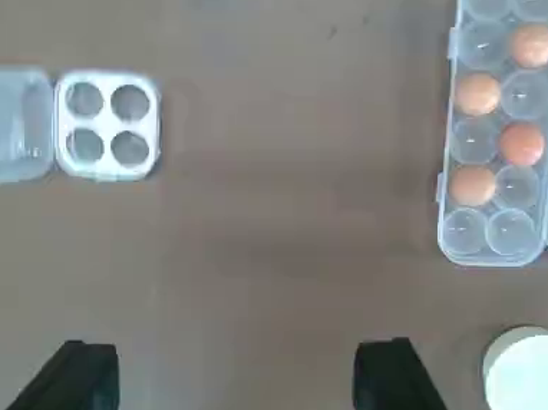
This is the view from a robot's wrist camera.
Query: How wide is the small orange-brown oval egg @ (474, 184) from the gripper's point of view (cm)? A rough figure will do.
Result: Width-wise, the small orange-brown oval egg @ (474, 184) comes in at 4 centimetres.
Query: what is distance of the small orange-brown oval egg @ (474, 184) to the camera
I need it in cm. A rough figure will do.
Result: From the lens, the small orange-brown oval egg @ (474, 184) is about 55 centimetres away.
